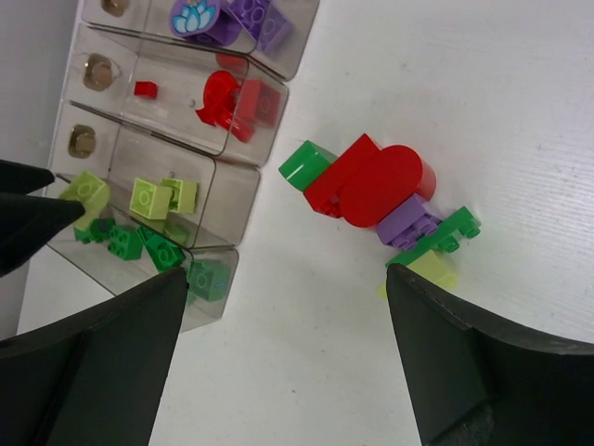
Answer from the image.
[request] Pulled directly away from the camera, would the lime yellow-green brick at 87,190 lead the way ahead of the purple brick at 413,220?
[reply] yes
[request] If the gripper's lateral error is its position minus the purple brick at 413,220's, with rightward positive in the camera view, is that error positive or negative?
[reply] negative
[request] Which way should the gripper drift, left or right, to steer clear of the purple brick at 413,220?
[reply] left
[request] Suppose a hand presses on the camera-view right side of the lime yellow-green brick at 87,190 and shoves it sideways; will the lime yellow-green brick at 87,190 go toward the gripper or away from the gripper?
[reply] away from the gripper
